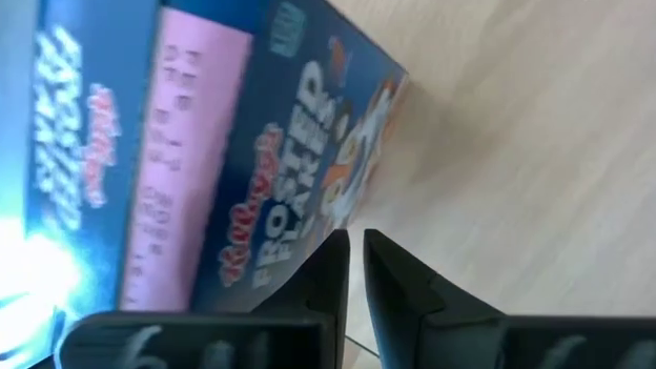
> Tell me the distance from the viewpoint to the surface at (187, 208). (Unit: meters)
0.052 meters
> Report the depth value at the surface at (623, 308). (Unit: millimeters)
135 millimeters
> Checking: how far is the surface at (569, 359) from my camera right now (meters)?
0.036 meters
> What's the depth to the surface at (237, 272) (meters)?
0.069 meters
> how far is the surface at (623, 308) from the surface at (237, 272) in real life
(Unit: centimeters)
15.6 centimeters
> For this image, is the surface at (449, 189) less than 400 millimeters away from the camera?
Yes
